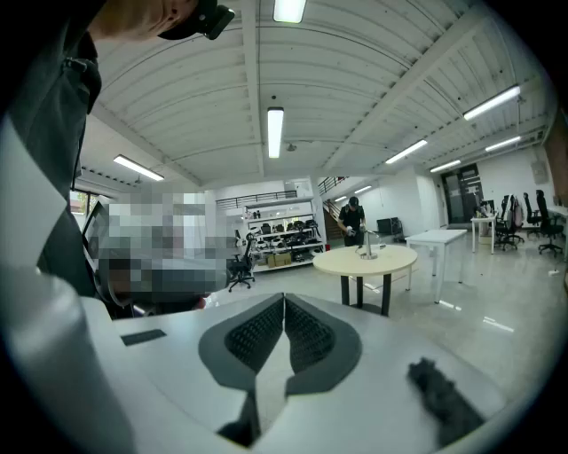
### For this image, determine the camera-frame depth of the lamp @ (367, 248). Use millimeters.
1071 mm

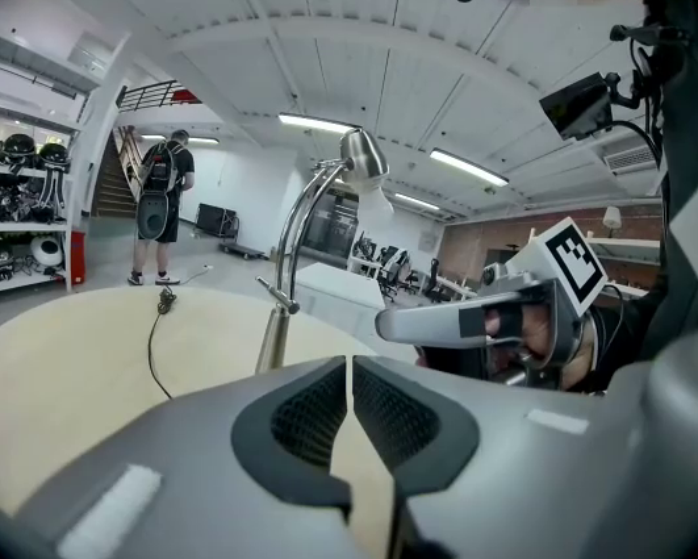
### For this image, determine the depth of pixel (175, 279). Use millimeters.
2111 mm

